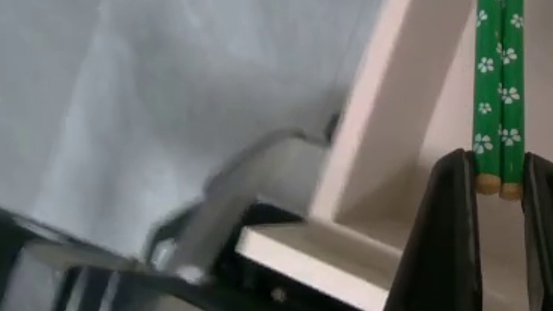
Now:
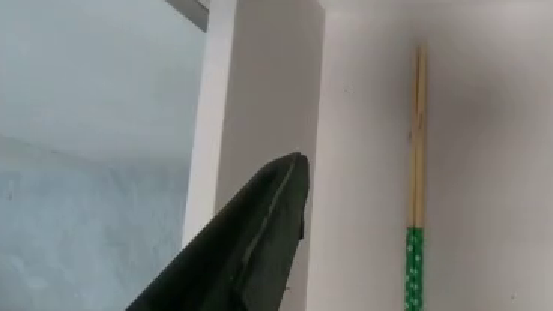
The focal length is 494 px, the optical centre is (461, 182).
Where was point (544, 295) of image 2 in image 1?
out of view
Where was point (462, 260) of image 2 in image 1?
out of view
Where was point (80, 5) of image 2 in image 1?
out of view
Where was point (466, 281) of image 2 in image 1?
out of view
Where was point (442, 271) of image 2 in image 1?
out of view
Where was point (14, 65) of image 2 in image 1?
out of view
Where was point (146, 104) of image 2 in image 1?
out of view
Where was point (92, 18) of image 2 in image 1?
out of view
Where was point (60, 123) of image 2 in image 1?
out of view
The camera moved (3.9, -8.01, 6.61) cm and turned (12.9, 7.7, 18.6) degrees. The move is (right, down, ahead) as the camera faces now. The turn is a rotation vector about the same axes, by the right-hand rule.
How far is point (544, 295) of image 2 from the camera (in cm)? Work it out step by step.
In image 1: out of view, so can't triangulate
Depth ≈ 38.6 cm
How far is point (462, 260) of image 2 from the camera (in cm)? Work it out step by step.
In image 1: out of view, so can't triangulate
Depth ≈ 39.7 cm
